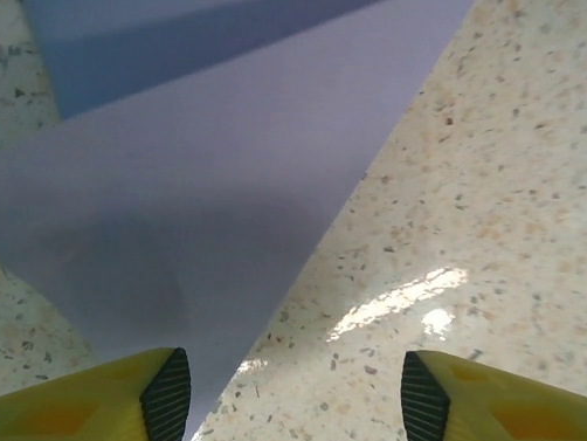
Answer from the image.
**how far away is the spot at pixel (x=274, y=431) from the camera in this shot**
~0.132 metres.

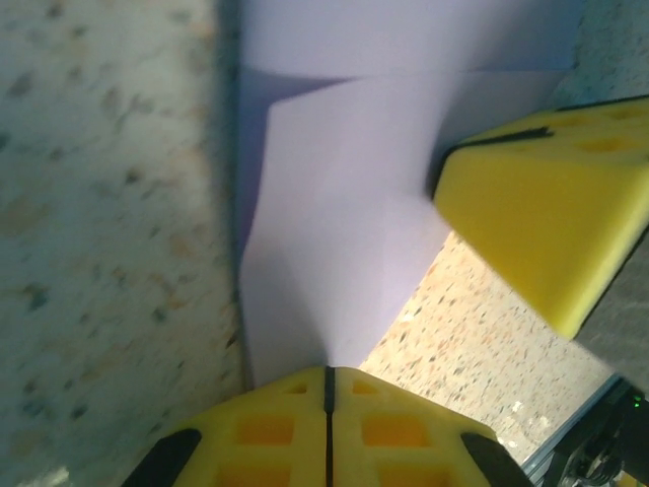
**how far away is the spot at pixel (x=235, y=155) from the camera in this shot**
~0.062 metres.

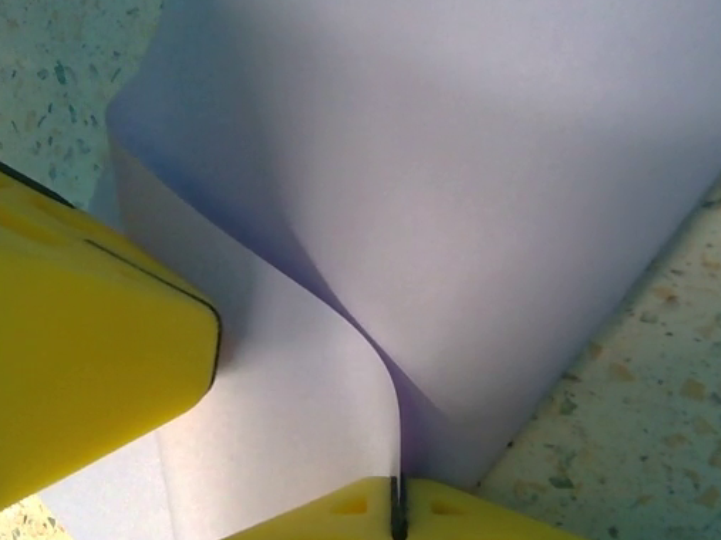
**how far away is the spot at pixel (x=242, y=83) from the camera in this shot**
~0.100 metres.

